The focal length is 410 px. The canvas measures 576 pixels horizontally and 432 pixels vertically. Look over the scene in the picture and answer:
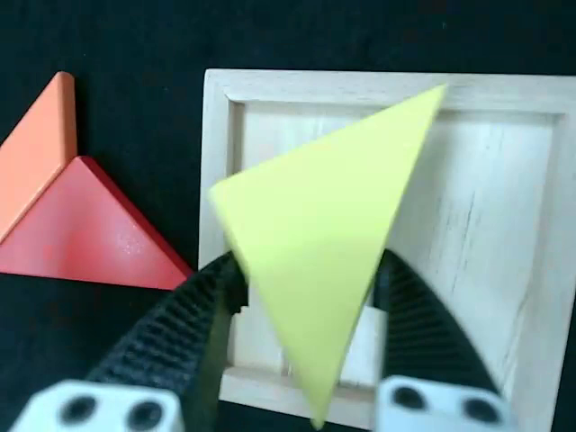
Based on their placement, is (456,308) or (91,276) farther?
(91,276)

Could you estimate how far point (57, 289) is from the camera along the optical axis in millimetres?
181

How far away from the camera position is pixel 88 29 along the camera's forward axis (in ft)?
0.540

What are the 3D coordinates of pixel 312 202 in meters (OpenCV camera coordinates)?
(0.008, -0.002, 0.115)

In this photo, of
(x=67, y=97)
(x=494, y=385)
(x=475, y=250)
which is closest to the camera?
(x=494, y=385)

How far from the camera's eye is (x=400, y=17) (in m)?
0.139

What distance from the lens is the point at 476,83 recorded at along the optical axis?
0.132 m

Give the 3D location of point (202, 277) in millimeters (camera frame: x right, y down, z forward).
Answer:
(-22, 19, 113)

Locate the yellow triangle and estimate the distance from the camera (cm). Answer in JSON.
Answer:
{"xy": [328, 226], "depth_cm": 11.4}

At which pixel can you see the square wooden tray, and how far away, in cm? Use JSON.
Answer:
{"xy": [216, 135], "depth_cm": 15.1}

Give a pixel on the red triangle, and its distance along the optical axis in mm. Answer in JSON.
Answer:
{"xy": [85, 226], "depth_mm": 170}

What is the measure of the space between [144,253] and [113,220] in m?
0.018

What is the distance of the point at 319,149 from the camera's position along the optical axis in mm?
115

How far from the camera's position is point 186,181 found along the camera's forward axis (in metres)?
0.163

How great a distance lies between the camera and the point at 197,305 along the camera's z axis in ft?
0.337

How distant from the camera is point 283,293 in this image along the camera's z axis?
115 mm

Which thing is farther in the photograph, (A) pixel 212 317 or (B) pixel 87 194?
(B) pixel 87 194

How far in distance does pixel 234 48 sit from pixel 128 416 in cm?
12.6

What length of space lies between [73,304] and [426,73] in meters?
0.170

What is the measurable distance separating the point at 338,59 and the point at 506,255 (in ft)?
0.288
